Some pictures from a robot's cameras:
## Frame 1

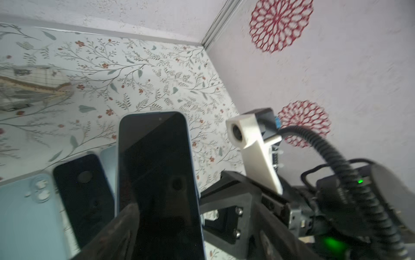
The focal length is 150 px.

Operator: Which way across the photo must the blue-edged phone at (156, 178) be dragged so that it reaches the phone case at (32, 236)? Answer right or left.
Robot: Left.
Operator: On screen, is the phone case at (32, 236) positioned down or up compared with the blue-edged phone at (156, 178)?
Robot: Down.
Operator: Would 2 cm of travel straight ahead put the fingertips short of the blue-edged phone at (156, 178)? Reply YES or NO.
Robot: YES.
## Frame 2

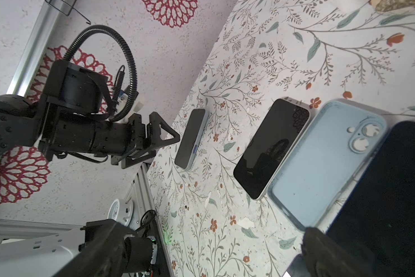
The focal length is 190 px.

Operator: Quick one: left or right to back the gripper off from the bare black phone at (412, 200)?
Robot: Left.
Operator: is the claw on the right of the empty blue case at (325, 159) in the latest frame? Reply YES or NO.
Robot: NO.
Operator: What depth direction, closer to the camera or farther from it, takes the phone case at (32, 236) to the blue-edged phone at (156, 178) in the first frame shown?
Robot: Closer.
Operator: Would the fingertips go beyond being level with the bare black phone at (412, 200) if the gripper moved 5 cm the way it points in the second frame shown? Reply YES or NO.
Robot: NO.
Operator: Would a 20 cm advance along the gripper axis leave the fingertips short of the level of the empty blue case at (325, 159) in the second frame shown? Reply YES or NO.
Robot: NO.
